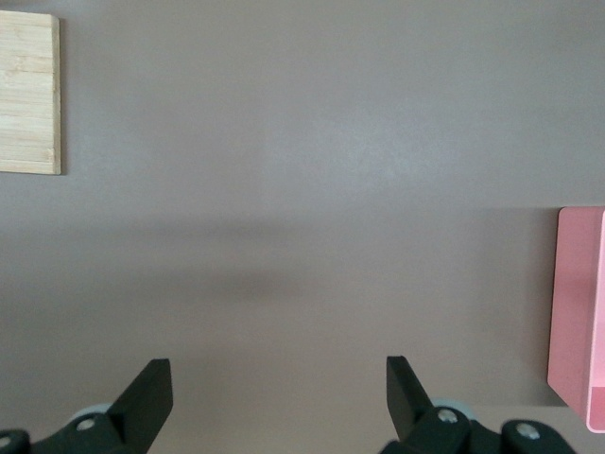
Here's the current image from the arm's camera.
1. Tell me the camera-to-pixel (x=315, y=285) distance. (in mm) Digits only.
600
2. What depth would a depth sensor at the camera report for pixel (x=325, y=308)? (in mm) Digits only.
604
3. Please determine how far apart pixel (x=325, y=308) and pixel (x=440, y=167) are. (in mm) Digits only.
292
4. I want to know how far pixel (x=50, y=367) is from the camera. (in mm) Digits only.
628
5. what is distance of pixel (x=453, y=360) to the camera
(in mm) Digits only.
608
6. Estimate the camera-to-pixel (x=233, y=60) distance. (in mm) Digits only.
563
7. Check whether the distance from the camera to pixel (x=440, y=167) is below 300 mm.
no
